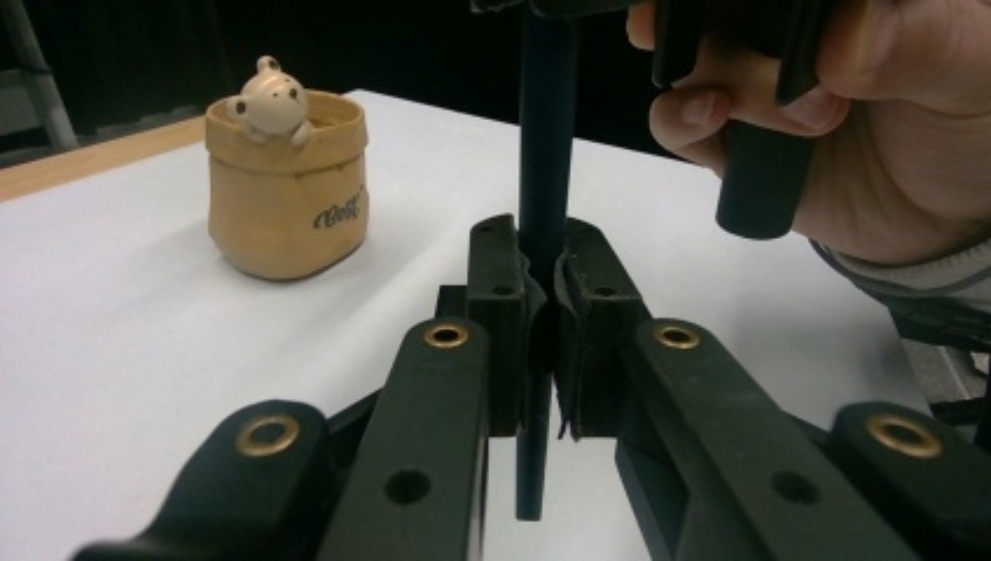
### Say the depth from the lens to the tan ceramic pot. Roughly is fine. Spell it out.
twenty-four centimetres

